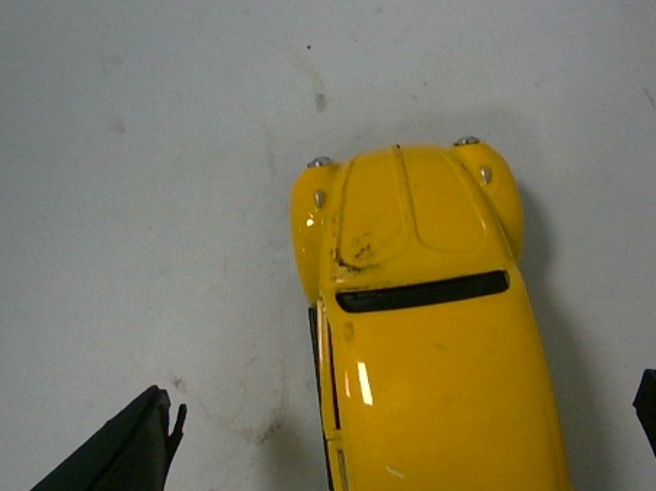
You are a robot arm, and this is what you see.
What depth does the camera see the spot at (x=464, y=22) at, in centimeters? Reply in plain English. The camera sees the spot at (x=464, y=22) at a depth of 15.3 cm.
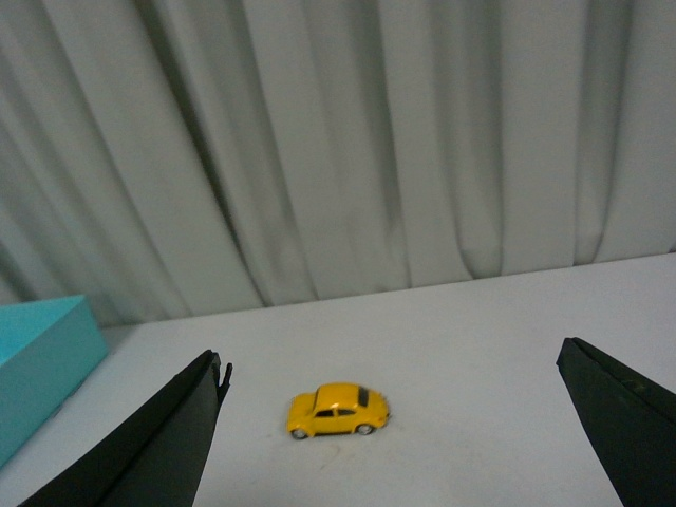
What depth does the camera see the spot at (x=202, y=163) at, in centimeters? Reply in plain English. The camera sees the spot at (x=202, y=163) at a depth of 56.7 cm.
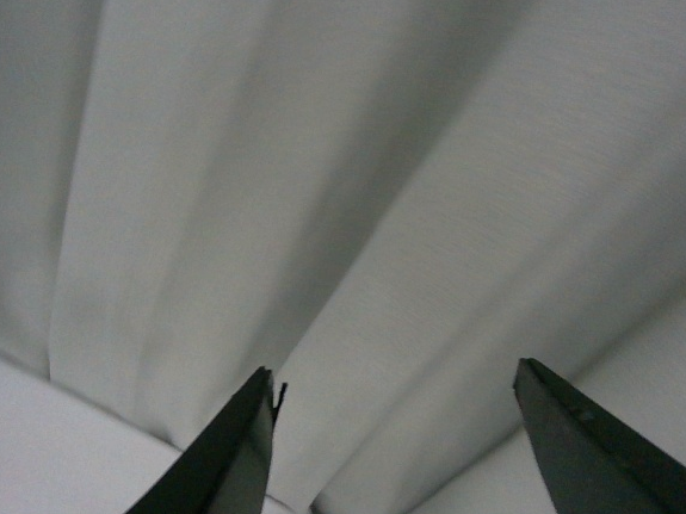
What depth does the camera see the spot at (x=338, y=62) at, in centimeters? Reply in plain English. The camera sees the spot at (x=338, y=62) at a depth of 18.0 cm.
